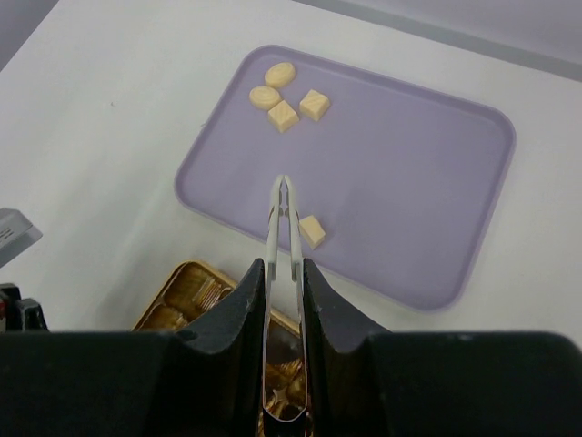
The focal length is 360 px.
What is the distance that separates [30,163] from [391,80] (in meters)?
0.44

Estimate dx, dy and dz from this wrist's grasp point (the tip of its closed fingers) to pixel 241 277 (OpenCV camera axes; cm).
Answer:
(-4.5, 3.6, 20.3)

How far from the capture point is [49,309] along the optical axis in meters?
0.37

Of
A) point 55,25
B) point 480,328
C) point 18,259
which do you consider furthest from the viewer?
point 55,25

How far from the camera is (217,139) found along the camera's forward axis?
0.40 meters

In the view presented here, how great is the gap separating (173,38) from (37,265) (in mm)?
325

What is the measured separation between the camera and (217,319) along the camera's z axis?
0.09 m

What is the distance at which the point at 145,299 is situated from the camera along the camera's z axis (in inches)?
14.14

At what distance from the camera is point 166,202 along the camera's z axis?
1.280 ft

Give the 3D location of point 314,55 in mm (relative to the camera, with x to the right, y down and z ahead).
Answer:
(30, -197, 424)

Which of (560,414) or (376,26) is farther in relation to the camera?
(376,26)

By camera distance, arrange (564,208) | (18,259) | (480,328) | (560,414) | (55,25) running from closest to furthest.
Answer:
(560,414) < (480,328) < (564,208) < (18,259) < (55,25)

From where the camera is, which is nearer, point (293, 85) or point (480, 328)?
point (480, 328)

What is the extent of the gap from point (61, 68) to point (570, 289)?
2.103 feet

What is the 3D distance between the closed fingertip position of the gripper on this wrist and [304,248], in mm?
200

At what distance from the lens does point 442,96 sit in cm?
37.2

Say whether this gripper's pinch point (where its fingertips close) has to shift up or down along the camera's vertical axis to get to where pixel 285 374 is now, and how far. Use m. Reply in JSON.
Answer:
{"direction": "down", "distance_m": 0.105}

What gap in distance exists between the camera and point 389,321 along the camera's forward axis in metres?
0.32

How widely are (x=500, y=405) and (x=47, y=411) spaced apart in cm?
3.9

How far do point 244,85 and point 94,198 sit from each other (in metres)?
0.22

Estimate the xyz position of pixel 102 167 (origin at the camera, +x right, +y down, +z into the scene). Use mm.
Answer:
(-221, -61, 418)

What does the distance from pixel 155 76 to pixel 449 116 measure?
0.36 metres

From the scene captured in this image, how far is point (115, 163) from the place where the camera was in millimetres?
417

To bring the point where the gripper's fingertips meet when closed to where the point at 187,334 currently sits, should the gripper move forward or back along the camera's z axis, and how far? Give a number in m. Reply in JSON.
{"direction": "back", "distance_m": 0.072}

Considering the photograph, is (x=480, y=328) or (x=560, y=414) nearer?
(x=560, y=414)

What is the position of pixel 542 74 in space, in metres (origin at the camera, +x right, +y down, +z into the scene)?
(0.268, -0.154, 0.372)

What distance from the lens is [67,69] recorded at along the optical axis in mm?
478
